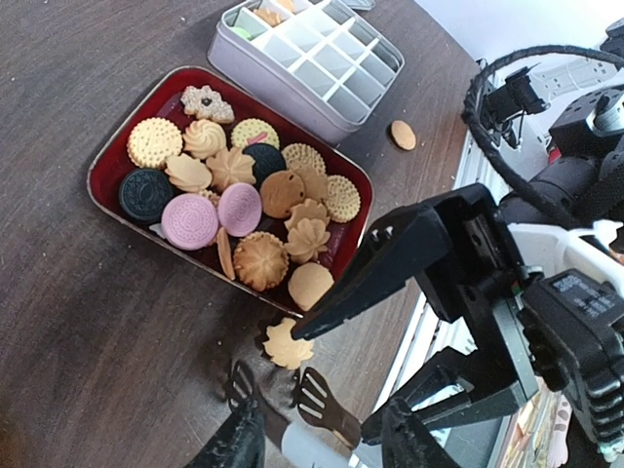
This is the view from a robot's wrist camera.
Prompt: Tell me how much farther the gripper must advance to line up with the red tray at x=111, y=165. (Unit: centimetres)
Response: around 16.6 cm

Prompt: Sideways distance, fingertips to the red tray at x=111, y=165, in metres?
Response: 0.172 m to the left

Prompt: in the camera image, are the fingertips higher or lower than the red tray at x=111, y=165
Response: lower

